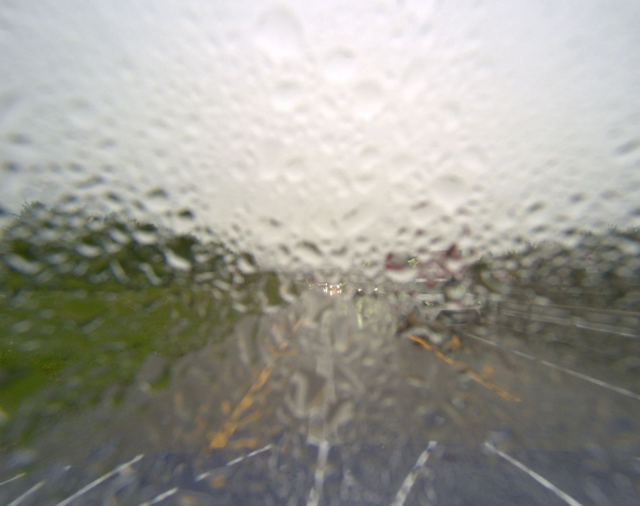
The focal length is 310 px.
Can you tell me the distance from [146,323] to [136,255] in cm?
4641

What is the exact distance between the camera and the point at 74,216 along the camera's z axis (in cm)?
4781

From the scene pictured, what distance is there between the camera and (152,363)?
21.9 ft

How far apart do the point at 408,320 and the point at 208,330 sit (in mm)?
7190

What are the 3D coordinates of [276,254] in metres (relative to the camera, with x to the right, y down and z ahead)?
(-2.33, 0.12, 16.90)

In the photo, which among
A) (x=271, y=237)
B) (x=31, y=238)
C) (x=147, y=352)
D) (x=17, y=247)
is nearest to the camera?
(x=147, y=352)

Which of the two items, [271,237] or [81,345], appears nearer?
[81,345]

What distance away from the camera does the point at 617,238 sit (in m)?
40.3

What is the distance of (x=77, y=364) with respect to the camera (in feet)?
24.2

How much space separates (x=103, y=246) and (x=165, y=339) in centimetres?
4827

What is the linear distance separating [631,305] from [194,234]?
76.6 m

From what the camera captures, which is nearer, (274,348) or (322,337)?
(274,348)

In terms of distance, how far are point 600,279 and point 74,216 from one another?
7513 cm

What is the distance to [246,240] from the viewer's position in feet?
54.4

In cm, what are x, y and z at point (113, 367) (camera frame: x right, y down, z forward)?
(-467, 261, 699)

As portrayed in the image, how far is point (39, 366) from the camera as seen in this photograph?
6935 mm

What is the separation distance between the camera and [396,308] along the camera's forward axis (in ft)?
39.6

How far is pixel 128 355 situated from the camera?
838 cm

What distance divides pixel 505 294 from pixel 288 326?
60.0 feet

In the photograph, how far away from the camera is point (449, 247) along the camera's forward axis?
1007 inches

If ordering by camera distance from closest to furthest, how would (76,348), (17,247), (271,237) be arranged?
(76,348), (271,237), (17,247)

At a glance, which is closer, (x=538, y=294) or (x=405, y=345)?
(x=405, y=345)

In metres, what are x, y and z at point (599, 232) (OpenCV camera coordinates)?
(39.32, -2.69, 43.25)
